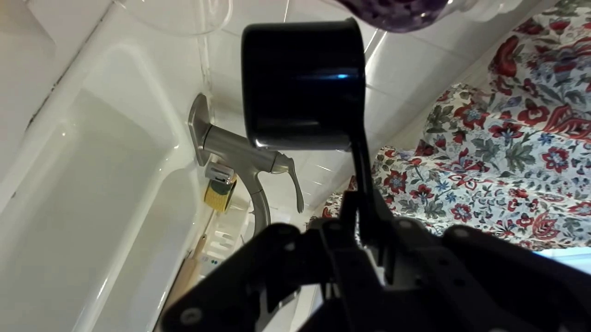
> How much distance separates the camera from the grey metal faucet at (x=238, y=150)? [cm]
66.8 centimetres.
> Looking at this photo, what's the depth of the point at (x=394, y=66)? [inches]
17.9 inches.
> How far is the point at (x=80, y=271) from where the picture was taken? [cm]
53.8 centimetres.
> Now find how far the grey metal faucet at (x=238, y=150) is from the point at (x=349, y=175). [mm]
276 millimetres.
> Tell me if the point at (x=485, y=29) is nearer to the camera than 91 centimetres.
Yes.
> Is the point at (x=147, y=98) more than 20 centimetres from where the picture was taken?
Yes.
